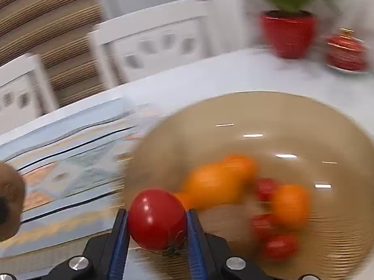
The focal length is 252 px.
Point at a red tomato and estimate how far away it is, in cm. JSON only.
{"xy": [157, 218], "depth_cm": 10.8}
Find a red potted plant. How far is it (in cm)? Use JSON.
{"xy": [288, 29], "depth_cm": 46.9}
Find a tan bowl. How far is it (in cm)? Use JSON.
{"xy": [298, 118], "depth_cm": 27.8}
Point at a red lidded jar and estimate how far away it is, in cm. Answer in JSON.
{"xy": [346, 53], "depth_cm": 38.2}
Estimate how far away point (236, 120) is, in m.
0.32
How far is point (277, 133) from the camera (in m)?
0.29
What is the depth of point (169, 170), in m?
0.30
